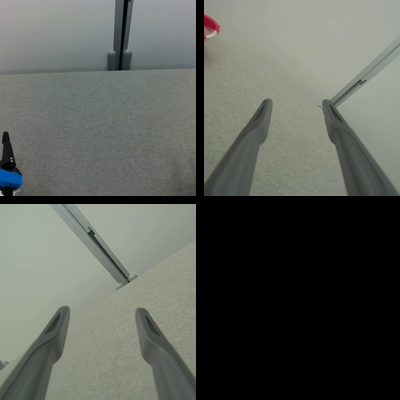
(1) Under 100 cm from the camera, the point at <117, 258>?
Solution: yes
(2) Under 14 cm from the camera, the point at <178, 325>?
Solution: no
(3) Under 200 cm from the camera, the point at <122, 276>?
Solution: yes
